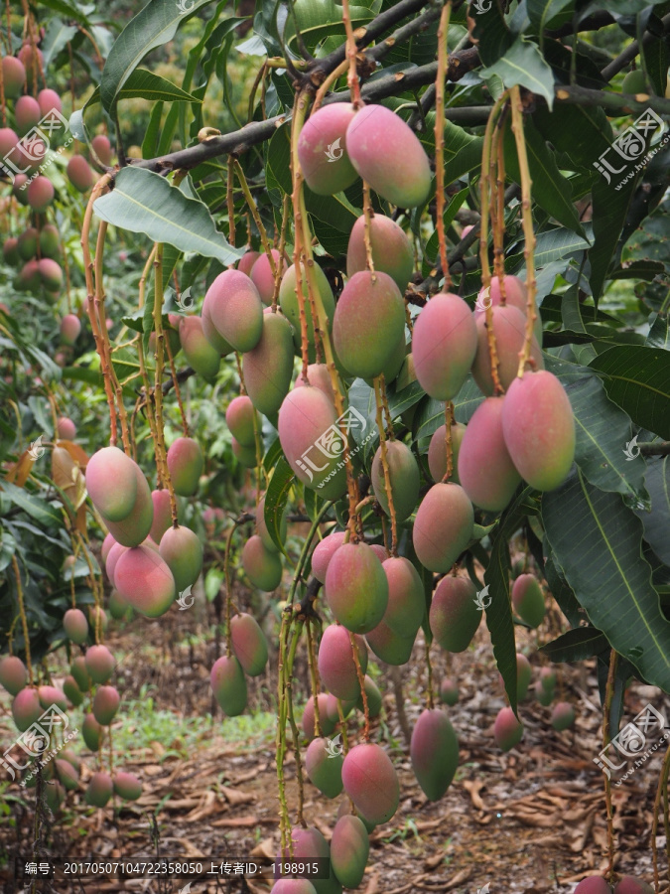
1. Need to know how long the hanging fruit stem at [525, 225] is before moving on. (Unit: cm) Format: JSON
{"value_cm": 22.6}
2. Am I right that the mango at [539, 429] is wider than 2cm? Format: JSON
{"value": true}
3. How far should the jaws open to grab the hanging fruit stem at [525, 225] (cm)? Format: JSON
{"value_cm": 0.6}
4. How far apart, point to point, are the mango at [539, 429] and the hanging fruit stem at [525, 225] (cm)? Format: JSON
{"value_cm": 16.4}
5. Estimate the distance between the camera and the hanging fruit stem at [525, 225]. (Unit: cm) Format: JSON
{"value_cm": 101.0}
